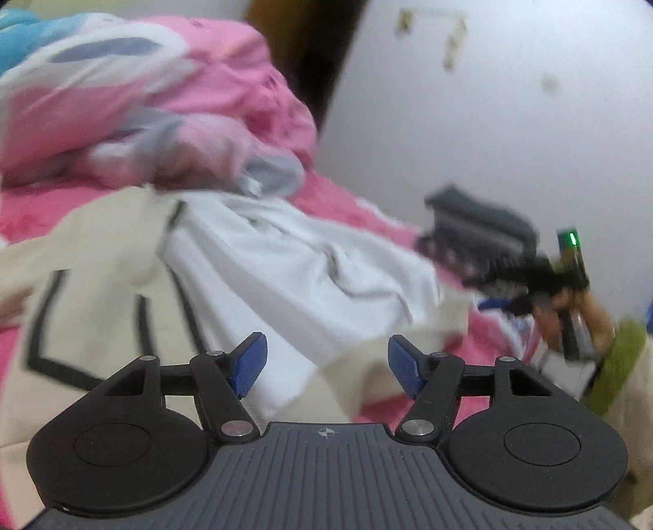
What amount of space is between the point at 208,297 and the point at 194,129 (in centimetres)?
34.6

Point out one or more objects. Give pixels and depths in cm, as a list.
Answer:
- cream garment (102, 285): 25.2 cm

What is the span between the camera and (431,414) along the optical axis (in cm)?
6.6

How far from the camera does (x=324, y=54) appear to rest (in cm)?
200.6

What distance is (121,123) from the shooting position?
0.45 meters

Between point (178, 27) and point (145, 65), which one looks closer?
point (145, 65)

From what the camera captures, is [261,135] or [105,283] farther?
[261,135]

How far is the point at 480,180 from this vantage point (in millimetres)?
1384

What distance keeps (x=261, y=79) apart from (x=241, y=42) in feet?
0.53

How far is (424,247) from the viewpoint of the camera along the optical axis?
2.251ft

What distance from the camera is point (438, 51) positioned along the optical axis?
54.30 inches

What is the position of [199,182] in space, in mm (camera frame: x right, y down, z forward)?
(-254, -172, 554)

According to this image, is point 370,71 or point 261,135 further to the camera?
point 370,71

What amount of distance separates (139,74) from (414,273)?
0.63 metres

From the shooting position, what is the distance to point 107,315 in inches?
8.89

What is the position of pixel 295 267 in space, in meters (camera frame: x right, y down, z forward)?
(-0.040, -0.003, 0.387)

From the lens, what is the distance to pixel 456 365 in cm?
9.0

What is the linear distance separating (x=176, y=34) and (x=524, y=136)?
4.900 ft
